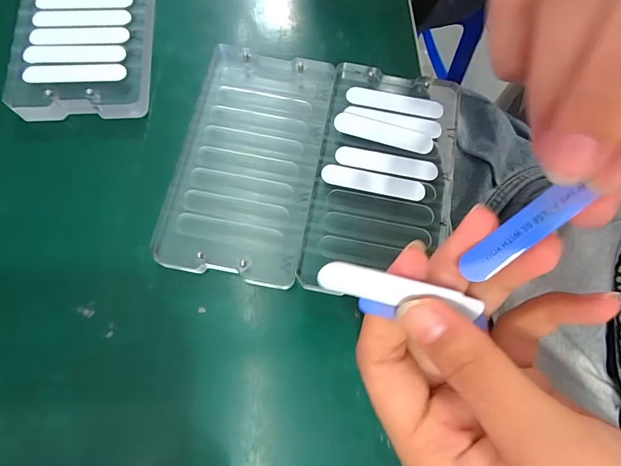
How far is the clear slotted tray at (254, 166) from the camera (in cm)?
18.9
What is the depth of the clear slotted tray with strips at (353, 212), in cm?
18.9
